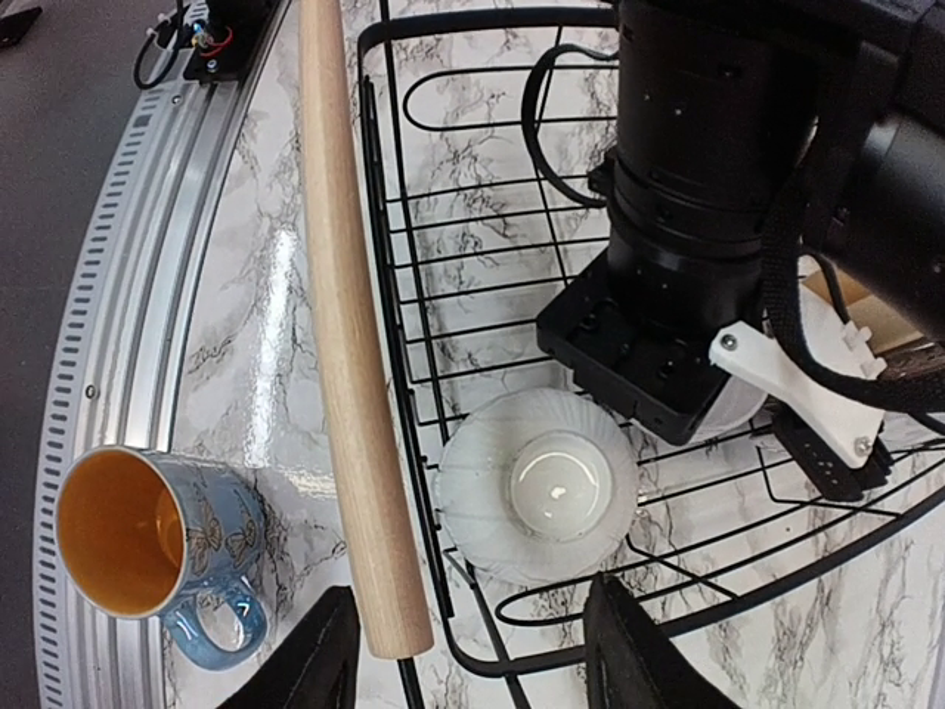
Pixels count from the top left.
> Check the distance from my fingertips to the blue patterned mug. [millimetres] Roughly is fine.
~281 millimetres
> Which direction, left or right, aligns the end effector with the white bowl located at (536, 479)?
Right
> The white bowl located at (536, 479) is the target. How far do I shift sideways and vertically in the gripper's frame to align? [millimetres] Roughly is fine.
Right by 34 millimetres; down by 75 millimetres
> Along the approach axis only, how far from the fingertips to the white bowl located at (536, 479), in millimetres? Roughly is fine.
~125 millimetres
